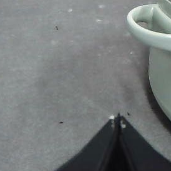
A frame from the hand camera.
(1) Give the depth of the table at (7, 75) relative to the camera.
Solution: From the lens, the table at (7, 75) is about 0.402 metres away.
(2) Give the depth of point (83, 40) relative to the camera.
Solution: From the lens, point (83, 40) is about 0.461 metres away.
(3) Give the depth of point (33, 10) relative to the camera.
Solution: From the lens, point (33, 10) is about 0.590 metres away.
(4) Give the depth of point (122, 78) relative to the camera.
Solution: From the lens, point (122, 78) is about 0.368 metres away.
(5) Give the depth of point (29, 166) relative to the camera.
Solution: From the lens, point (29, 166) is about 0.276 metres away.
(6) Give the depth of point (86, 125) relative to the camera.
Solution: From the lens, point (86, 125) is about 0.309 metres away.
